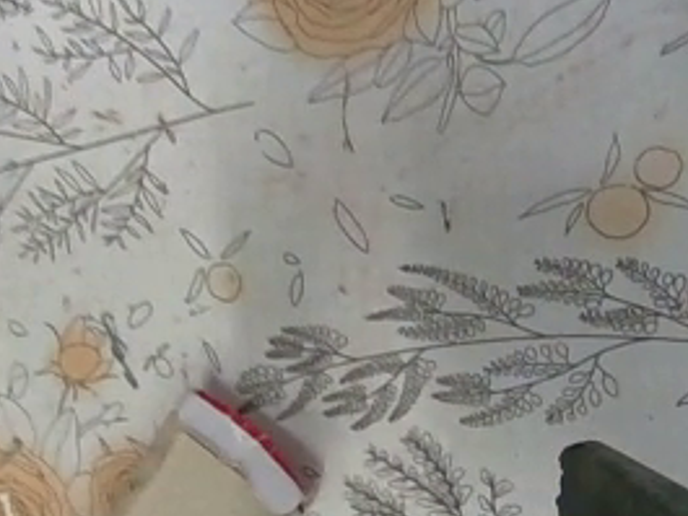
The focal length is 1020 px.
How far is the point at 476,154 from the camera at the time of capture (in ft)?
0.690

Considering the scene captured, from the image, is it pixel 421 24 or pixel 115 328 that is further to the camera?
pixel 115 328

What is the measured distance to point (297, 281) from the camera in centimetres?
23.0

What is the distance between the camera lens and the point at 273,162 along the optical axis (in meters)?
0.228

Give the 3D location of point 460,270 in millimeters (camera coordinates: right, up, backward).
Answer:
(24, -3, -215)

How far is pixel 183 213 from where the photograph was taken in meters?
0.239

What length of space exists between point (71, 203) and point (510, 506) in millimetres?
128

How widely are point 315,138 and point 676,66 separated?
0.074 meters

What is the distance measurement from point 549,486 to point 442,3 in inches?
3.98

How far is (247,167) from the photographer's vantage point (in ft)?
0.756

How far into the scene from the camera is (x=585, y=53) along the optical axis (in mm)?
200

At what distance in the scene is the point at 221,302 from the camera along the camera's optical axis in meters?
0.238

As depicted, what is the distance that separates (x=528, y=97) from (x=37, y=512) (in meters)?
0.170

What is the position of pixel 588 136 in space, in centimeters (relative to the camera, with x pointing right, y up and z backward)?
(4.7, 2.3, -20.2)

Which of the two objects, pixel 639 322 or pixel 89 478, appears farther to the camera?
pixel 89 478

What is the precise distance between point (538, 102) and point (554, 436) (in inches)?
2.67

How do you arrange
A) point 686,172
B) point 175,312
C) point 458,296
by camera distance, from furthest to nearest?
point 175,312 → point 458,296 → point 686,172

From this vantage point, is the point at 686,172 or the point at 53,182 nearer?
the point at 686,172

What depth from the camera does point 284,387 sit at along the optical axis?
234mm

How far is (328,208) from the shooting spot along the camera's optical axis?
0.736 feet

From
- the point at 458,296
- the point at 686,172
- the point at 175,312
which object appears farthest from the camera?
the point at 175,312

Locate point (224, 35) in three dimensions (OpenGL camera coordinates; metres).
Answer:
(-0.027, 0.049, -0.228)

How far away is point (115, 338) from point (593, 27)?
13.3 centimetres
